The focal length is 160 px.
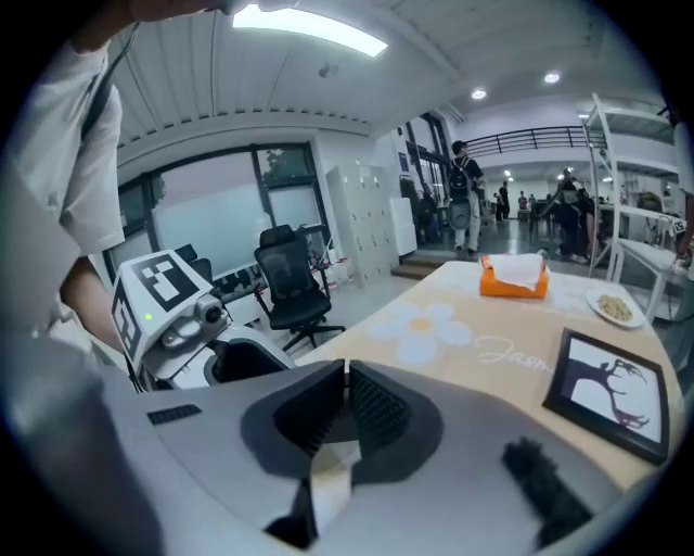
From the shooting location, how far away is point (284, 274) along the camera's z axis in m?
1.505

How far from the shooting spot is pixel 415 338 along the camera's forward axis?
0.255 m

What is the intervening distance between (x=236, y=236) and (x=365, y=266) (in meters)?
1.963

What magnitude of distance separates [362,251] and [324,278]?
1.089 meters

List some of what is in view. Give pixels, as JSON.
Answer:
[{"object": "orange tissue box", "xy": [514, 276]}, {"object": "plate", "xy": [616, 308]}]

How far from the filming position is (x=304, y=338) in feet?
5.213

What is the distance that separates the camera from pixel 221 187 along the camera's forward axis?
181.6 centimetres

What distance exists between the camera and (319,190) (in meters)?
2.545

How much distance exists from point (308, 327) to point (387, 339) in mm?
1360

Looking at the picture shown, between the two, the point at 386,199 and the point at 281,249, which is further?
the point at 386,199

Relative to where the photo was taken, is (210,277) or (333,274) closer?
(210,277)

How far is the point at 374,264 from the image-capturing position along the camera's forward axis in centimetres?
251.7

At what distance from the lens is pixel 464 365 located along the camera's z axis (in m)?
0.178

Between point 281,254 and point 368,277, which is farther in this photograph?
point 368,277

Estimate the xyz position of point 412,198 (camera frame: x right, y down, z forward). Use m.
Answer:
(1.246, -1.595, 2.932)

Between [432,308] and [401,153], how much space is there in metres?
4.029

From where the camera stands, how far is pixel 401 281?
7.766 feet

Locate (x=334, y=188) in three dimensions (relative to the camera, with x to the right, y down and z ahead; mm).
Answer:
(-223, -1324, 2214)
